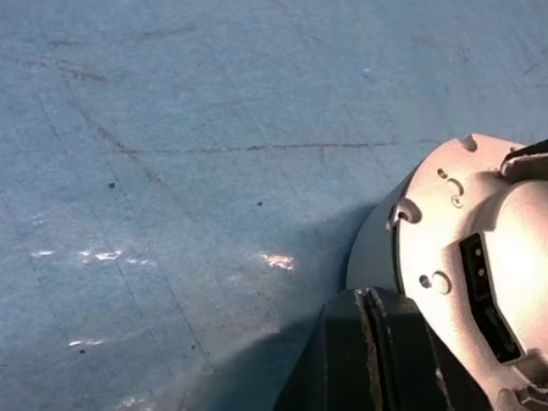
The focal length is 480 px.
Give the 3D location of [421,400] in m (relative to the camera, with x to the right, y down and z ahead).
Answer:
(0.020, 0.026, 0.061)

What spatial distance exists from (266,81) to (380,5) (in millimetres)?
72

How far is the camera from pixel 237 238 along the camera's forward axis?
0.129 meters

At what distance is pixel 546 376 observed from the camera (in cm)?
9.6

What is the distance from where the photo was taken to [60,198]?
0.116 meters

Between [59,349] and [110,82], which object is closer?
[59,349]

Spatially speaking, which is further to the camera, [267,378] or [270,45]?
[270,45]

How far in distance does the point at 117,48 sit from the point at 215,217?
57mm

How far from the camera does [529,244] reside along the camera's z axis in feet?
0.361

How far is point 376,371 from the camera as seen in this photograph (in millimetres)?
68

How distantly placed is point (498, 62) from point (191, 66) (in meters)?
0.145

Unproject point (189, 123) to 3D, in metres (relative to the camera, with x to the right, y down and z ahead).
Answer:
(-0.023, -0.023, 0.141)

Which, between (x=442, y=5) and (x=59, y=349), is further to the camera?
(x=442, y=5)

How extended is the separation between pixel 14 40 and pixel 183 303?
80 mm

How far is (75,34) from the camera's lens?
0.454ft

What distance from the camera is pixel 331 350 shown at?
7.1 centimetres

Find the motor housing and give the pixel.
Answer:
[376,245]

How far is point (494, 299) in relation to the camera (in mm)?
99
